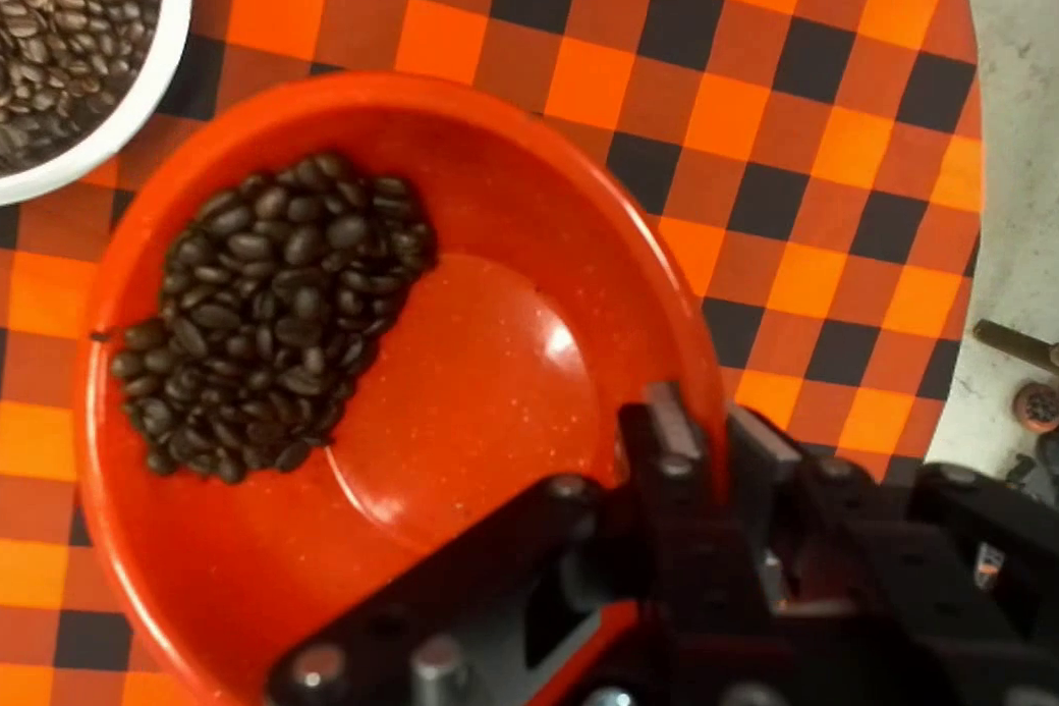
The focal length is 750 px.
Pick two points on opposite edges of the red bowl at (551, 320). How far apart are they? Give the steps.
Physical size ≈ 14.5 cm
Opposite edges: (83, 500), (628, 199)
Size in pixels = √((628 - 83)² + (500 - 199)²) = 623 px
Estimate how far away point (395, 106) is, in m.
0.164
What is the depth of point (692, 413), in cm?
15.5
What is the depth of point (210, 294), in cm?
18.3
